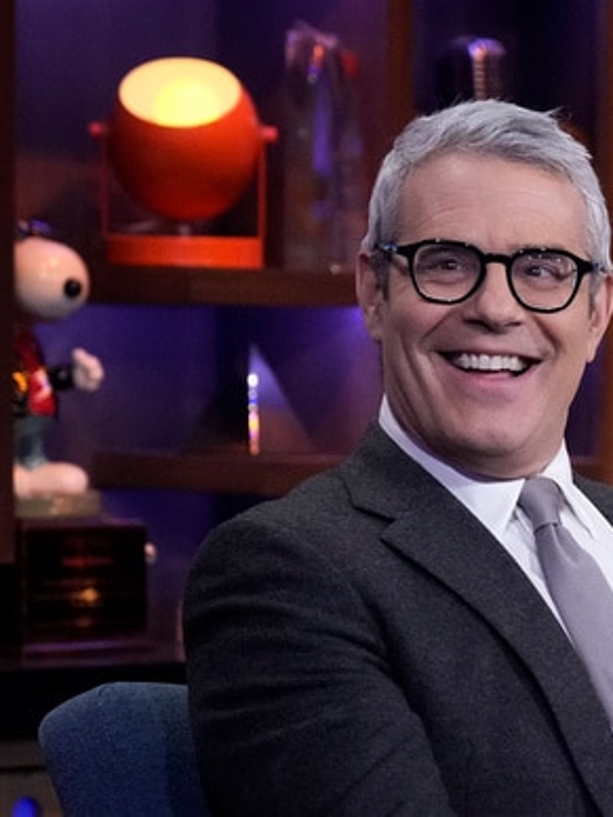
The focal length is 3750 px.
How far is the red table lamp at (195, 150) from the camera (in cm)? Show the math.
Edges: (183, 56), (183, 268)
Physical span ≈ 32.6 cm
Apparent span = 268 − 56 = 212 px
Distance from the camera = focal length × physical span ÷ apparent span = 3750 × 32.6 ÷ 212 = 576.7 cm
